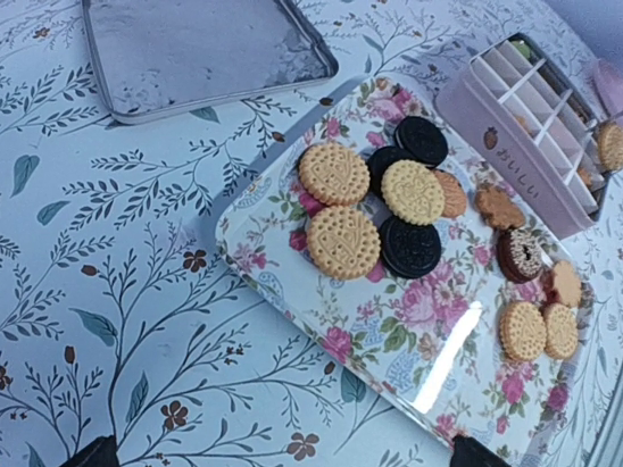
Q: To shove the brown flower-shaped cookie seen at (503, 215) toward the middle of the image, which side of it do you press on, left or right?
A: right
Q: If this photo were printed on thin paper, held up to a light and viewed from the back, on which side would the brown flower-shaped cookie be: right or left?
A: left
